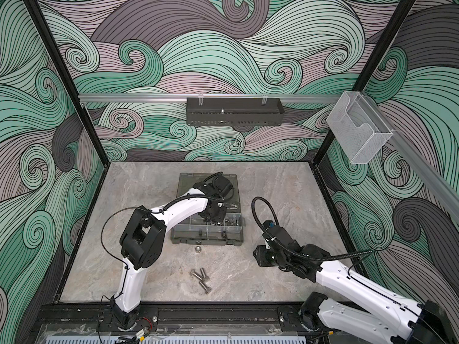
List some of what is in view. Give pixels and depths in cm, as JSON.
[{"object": "white slotted cable duct", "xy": [148, 343], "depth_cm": 71.3}, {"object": "black base rail", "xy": [53, 314], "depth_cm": 76.9}]
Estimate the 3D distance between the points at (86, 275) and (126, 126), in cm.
68.7
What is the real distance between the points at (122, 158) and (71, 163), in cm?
32.8
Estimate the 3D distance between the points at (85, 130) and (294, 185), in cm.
107.6
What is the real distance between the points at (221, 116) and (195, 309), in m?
0.738
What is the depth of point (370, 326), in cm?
51.2
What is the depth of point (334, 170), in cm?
112.4
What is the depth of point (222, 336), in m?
0.722
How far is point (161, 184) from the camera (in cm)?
114.7
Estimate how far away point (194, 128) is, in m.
1.118
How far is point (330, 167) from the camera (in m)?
1.153
